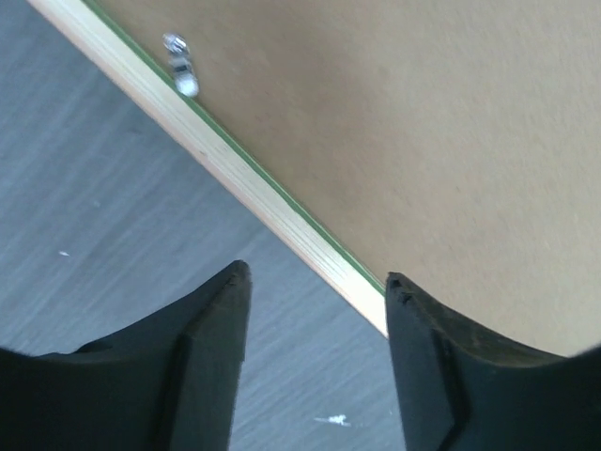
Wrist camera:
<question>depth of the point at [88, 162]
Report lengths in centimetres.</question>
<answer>19.8</answer>
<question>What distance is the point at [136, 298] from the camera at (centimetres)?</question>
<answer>22.8</answer>
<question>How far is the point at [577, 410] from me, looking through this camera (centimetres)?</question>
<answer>3.9</answer>
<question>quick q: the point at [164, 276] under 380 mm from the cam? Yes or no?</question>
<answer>Yes.</answer>
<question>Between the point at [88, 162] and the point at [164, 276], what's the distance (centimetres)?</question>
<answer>6.8</answer>
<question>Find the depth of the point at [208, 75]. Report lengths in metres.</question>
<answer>0.178</answer>
